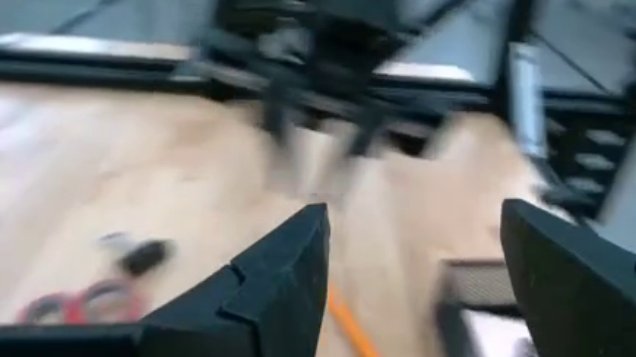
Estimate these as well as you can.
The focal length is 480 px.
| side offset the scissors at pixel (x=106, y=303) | left: 19.1 cm |
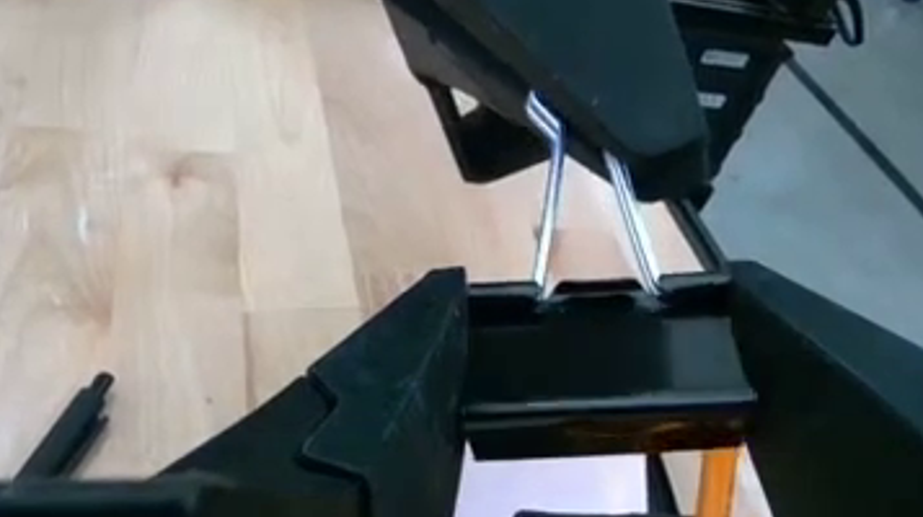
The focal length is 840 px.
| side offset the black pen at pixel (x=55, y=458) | left: 15.0 cm |
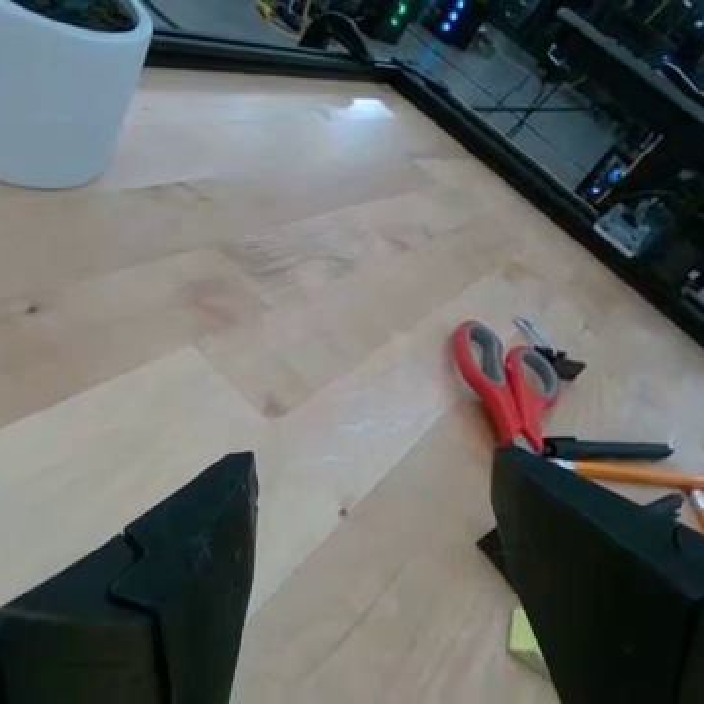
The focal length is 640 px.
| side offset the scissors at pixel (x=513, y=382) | right: 10.0 cm |
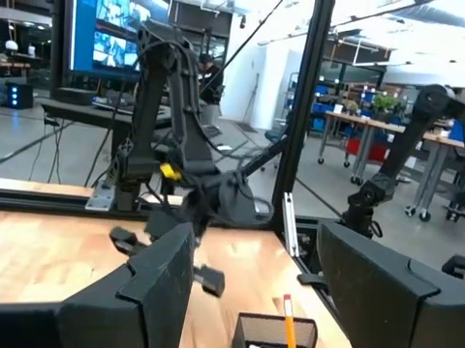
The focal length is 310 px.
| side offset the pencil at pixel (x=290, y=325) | right: 5.1 cm |
